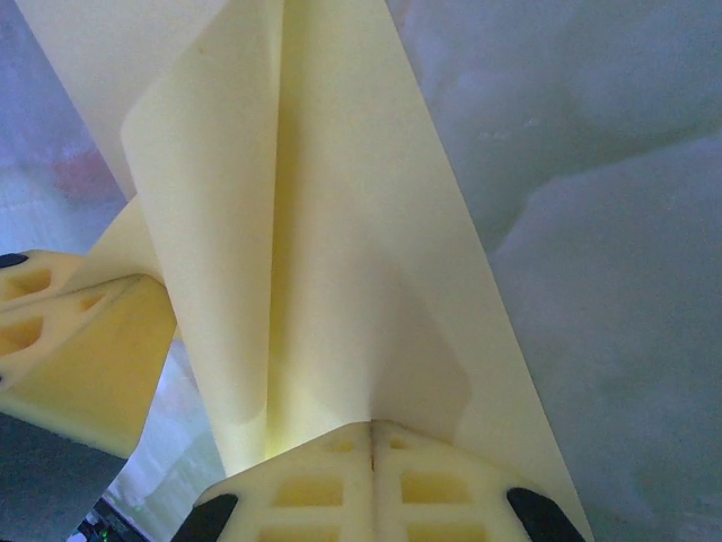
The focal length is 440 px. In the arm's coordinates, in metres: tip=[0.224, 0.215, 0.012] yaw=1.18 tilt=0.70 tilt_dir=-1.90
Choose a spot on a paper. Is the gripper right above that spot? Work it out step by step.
Paper: pixel (389, 322)
Going straight down, the gripper lands at: (378, 437)
Offset right in the picture ~ 0.004 m
Offset up in the picture ~ 0.031 m
Picture right, in the arm's axes = (cos(yaw), sin(yaw)) = (cos(1.18), sin(1.18)) = (0.381, 0.925)
Picture up, in the arm's axes = (-sin(yaw), cos(yaw)) = (-0.925, 0.381)
Move = offset right * picture right + offset up * picture up = 0.004 * (0.381, 0.925) + 0.031 * (-0.925, 0.381) = (-0.027, 0.016) m
Target = tip + move = (0.224, 0.215) + (-0.027, 0.016) = (0.197, 0.231) m
Length of the move = sqrt((-0.027)**2 + 0.016**2) = 0.031 m
Lined up (within 0.02 m)? 0.031 >= 0.02, so no
